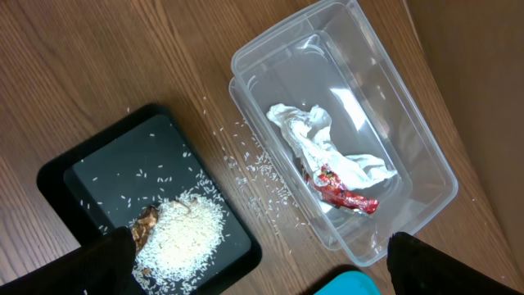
What's the remaining forward stroke to the black tray at <90, 176>? 24 cm
Tell me whether the black tray at <90, 176> is left or right of the end effector. left
